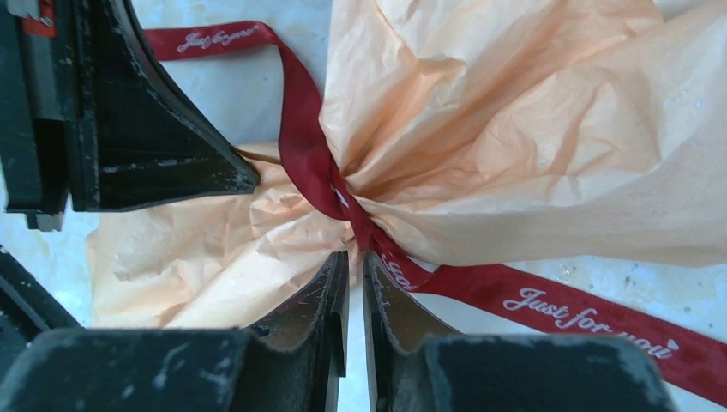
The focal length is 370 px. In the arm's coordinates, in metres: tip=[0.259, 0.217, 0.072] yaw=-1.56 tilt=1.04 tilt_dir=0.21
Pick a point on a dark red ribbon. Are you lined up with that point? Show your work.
Dark red ribbon: pixel (541, 304)
Going straight down, the gripper lands at: (390, 259)
Offset right in the image ≈ 0.076 m
Offset up in the image ≈ -0.022 m
Image right, in the arm's axes = (cos(yaw), sin(yaw)) = (cos(-1.56), sin(-1.56)) = (0.011, -1.000)
Image up, in the arm's axes = (-sin(yaw), cos(yaw)) = (1.000, 0.011)
Move = offset right × image right + offset up × image up = 0.076 × (0.011, -1.000) + (-0.022) × (1.000, 0.011) = (-0.021, -0.076) m
Target = tip + move = (0.259, 0.217) + (-0.021, -0.076) = (0.238, 0.141) m
Length of the move = √((-0.021)² + (-0.076)²) = 0.079 m
Lined up (within 0.02 m)? 0.079 ≥ 0.02, so no
